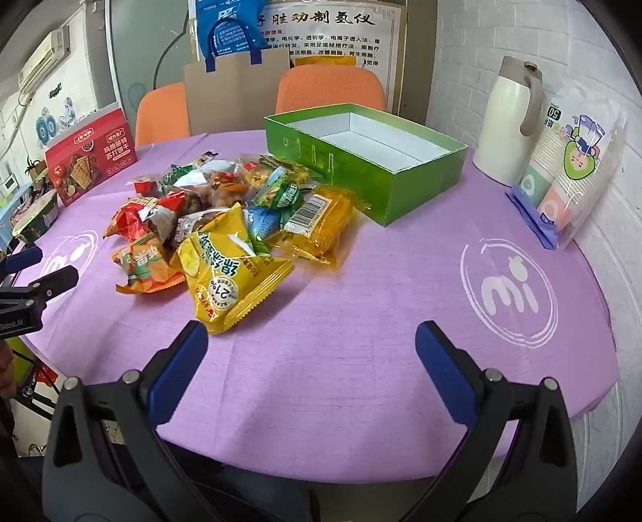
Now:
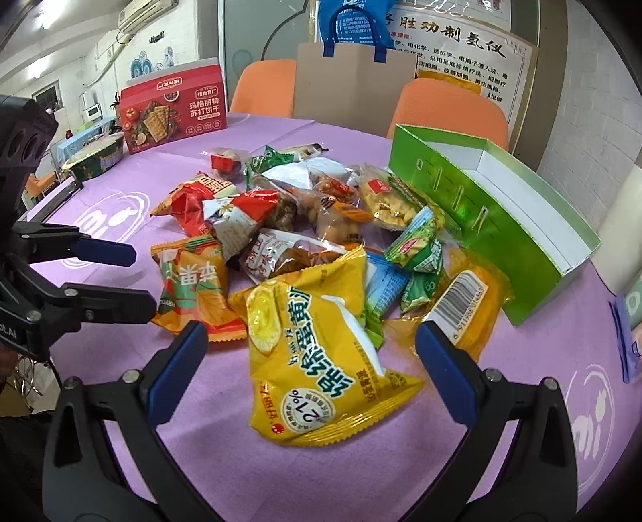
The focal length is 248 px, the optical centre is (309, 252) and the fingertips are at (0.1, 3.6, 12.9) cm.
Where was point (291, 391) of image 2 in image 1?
[210, 282]
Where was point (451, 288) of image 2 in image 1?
[302, 207]
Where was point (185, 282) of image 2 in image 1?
[141, 263]
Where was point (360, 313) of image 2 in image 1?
[247, 239]
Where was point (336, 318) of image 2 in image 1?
[226, 239]
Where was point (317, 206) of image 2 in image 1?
[211, 192]
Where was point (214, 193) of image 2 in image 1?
[144, 206]
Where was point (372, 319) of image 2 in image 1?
[257, 243]
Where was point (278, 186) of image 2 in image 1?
[184, 188]
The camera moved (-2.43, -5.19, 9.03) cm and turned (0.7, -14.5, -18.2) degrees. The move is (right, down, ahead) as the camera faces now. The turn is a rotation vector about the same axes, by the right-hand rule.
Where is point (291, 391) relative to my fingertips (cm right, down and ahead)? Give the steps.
Match in image 1: (210, 282)
Lens distortion: too large to triangulate
Depth by eye ≈ 9.4 cm
Right of the camera ≈ -0.8 cm
Down from the camera ≈ 6.0 cm
From the fingertips = (right, down, depth) − fingertips = (-0.8, 6.0, 9.4) − (0.1, 3.6, 12.9) = (-0.9, 2.4, -3.5) cm
Would the fingertips close on that exact spot? maybe
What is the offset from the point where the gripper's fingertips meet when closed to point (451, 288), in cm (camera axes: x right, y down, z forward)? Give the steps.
Match in image 1: (302, 207)
Lens distortion: too large to triangulate
Depth by eye ≈ 13.2 cm
Right of the camera ≈ 8.6 cm
Down from the camera ≈ 2.2 cm
From the fingertips = (right, down, depth) − fingertips = (8.6, 2.2, 13.2) − (0.1, 3.6, 12.9) = (8.5, -1.4, 0.3) cm
Would the fingertips close on that exact spot? no
